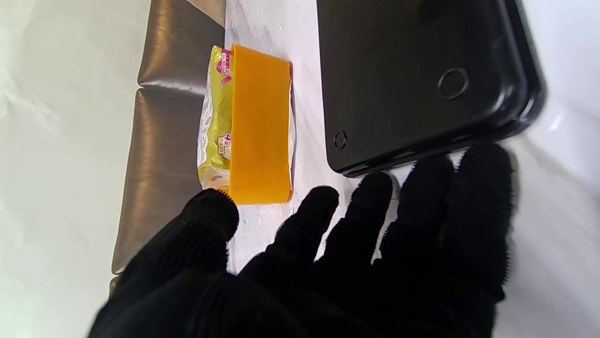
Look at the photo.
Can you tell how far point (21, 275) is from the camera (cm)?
41.5 centimetres

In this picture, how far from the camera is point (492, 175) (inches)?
3.3 inches

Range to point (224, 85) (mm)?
253 millimetres

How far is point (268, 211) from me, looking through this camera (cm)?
31.1 centimetres

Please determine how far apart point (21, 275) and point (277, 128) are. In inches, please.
20.2 inches

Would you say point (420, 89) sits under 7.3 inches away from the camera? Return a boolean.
true

